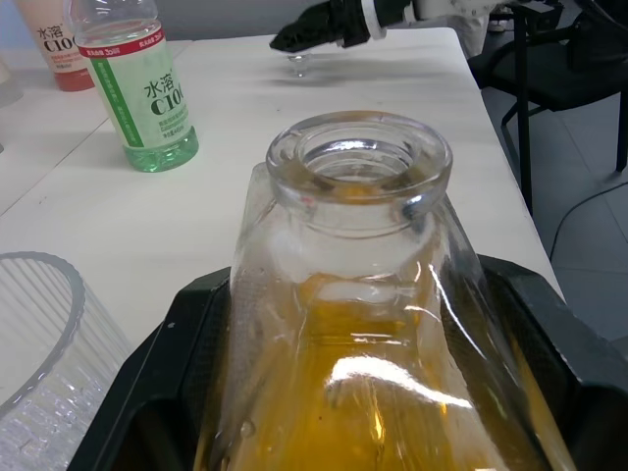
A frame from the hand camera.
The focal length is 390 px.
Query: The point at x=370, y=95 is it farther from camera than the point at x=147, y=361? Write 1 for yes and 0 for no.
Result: 1
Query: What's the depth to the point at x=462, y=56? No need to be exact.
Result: 47 centimeters
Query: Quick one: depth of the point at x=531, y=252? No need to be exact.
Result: 23 centimeters
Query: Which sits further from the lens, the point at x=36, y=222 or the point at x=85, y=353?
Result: the point at x=36, y=222
